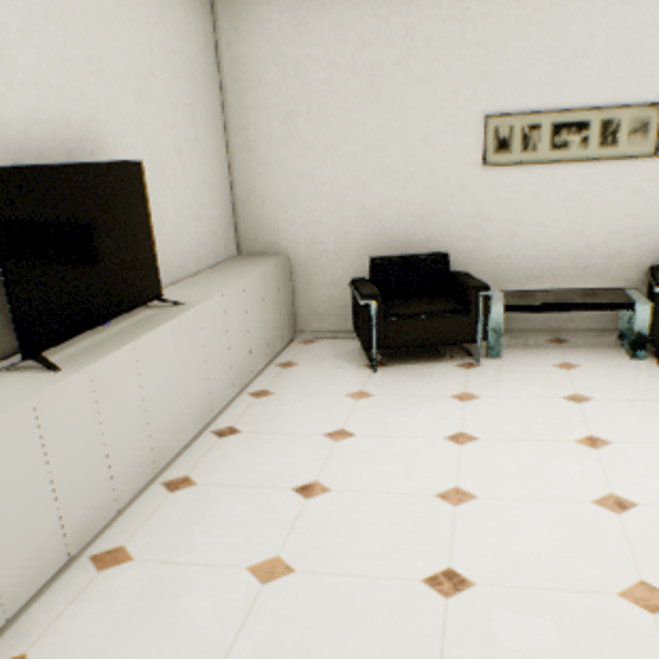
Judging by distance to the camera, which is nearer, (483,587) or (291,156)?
(483,587)

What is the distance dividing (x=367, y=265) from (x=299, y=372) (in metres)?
1.36

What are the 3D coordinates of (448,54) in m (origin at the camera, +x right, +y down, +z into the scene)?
(0.95, -2.13, 5.85)

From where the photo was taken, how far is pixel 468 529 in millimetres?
3024

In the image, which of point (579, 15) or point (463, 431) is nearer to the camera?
point (463, 431)

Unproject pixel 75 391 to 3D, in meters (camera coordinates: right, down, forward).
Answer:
(-1.12, 0.29, 3.01)

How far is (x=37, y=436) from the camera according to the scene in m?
2.73

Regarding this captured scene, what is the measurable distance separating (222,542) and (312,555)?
0.44 meters

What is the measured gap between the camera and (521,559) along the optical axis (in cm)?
276

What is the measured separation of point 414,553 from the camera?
2857mm

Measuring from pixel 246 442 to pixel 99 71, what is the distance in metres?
2.37

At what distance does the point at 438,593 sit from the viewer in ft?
8.41

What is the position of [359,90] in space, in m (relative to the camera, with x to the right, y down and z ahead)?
(0.25, -1.93, 6.06)

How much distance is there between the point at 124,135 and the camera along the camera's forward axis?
4601 millimetres

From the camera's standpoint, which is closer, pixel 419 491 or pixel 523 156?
pixel 419 491

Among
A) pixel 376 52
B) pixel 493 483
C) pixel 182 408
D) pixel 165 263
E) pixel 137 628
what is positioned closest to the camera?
pixel 137 628

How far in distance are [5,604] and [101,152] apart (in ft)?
9.12

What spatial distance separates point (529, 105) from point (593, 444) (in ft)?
10.2

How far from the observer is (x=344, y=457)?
3888 mm

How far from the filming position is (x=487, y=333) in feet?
18.0

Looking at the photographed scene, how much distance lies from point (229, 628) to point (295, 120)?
476 centimetres

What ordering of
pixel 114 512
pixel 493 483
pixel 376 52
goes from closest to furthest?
pixel 114 512, pixel 493 483, pixel 376 52

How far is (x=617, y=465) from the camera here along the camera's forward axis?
11.7ft
